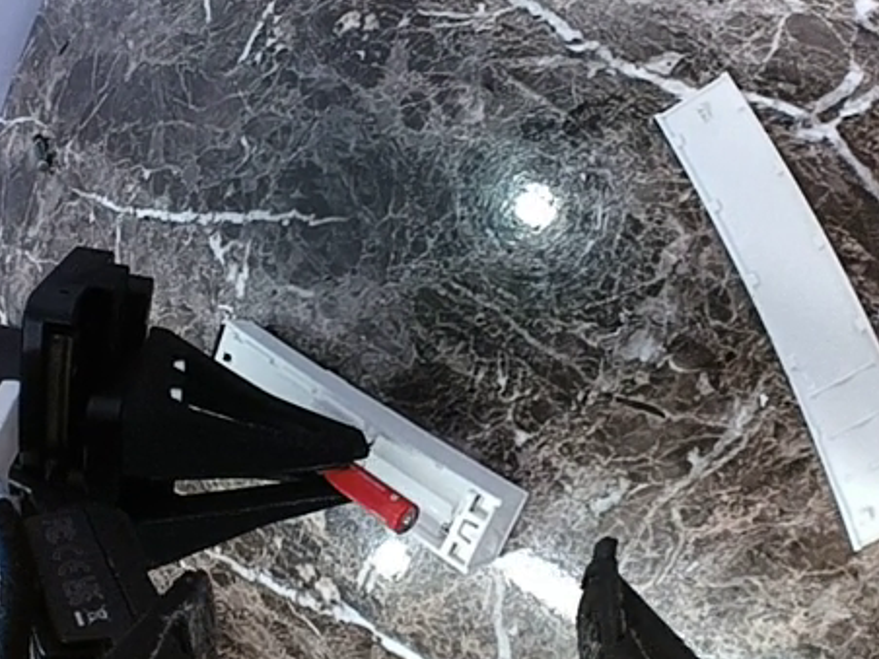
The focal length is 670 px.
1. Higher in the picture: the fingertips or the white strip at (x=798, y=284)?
In the picture, the white strip at (x=798, y=284) appears higher than the fingertips.
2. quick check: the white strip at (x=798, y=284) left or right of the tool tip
Pretty sure it's right.
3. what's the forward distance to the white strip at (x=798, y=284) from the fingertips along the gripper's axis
Around 9.0 cm forward.
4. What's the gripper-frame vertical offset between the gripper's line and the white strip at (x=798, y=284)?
About 0.9 cm up.
